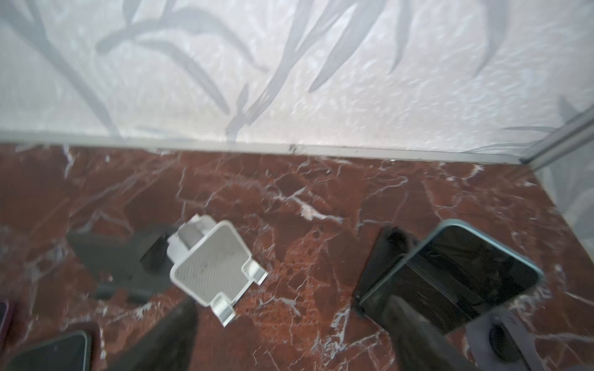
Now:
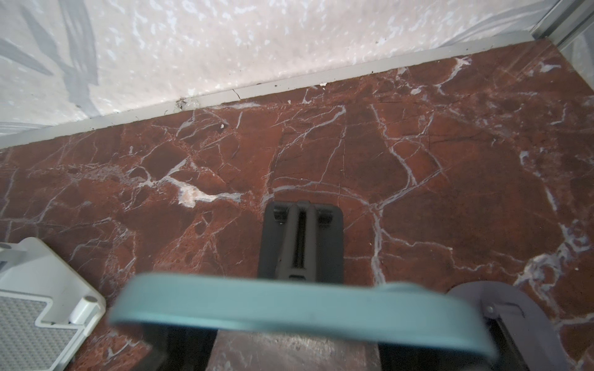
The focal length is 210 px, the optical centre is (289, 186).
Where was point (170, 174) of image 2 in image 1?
[294, 195]
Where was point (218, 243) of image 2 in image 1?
[328, 246]
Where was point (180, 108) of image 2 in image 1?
[293, 151]
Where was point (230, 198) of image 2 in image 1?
[335, 220]
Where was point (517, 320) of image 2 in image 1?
[511, 326]
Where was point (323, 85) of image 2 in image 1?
[392, 161]
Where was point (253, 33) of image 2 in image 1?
[358, 121]
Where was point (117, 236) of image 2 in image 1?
[260, 228]
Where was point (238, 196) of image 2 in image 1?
[341, 219]
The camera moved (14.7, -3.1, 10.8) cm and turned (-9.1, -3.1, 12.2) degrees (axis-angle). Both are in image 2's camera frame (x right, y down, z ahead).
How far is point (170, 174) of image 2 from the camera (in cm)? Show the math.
Same point in image 1: (294, 195)
Lens distortion: small
Corrected for the turn = (294, 195) rotated by (9.1, 3.1, -12.2) degrees = (304, 159)
Parallax in x = 304 - 170 = 134 px
Pixels from centre = 304 - 289 = 15 px
Depth = (focal length × move right - pixels from centre × move ahead) / parallax = (210 × 14.7 - 15 × 10.8) / 134 = (3087 - 162) / 134 = 2925 / 134 = 21.8 cm
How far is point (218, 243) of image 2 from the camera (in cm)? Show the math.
Same point in image 1: (328, 246)
Lens distortion: small
Corrected for the turn = (328, 246) rotated by (9.1, 3.1, -12.2) degrees = (347, 201)
Parallax in x = 347 - 218 = 129 px
Pixels from centre = 347 - 289 = 58 px
Depth = (focal length × move right - pixels from centre × move ahead) / parallax = (210 × 14.7 - 58 × 10.8) / 129 = (3087 - 626.4) / 129 = 2460.6 / 129 = 19.1 cm
